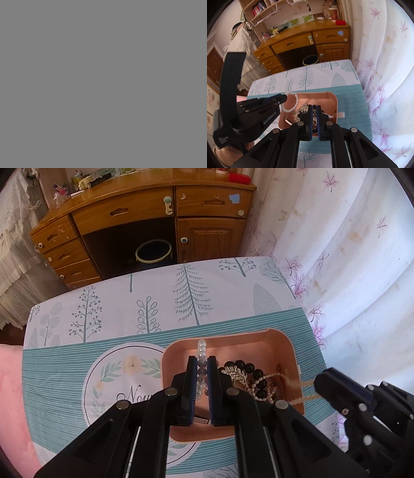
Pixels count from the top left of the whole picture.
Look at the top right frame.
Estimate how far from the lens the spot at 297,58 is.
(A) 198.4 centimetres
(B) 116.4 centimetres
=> B
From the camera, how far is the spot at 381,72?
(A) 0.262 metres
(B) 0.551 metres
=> A
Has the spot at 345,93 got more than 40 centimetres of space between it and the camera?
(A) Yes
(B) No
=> B
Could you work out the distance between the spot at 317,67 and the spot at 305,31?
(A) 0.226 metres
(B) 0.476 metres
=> B
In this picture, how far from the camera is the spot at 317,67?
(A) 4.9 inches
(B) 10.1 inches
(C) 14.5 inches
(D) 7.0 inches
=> C
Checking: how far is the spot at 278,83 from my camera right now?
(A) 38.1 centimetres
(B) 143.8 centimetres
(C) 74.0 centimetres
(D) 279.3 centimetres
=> A
